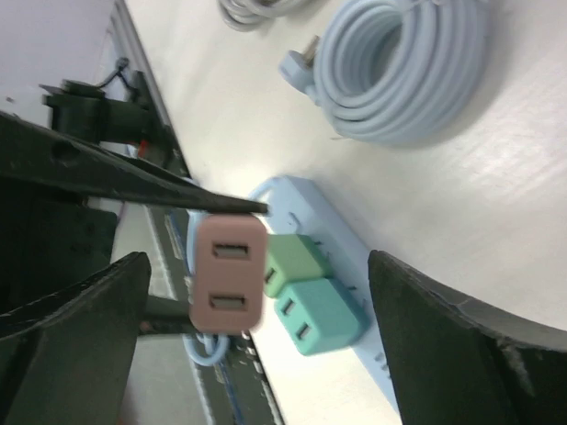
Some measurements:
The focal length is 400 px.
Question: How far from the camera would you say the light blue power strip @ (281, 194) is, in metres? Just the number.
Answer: 0.318

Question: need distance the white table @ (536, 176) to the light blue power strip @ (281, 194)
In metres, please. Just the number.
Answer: 0.170

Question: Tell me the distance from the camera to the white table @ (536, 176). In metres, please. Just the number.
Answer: 0.210

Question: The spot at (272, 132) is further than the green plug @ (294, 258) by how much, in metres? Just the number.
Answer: 0.110

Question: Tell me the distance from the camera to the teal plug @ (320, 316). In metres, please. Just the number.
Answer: 0.230

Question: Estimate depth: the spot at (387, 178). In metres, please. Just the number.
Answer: 0.277

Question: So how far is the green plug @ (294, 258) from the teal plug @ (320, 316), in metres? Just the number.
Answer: 0.045

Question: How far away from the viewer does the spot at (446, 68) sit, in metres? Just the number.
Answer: 0.211

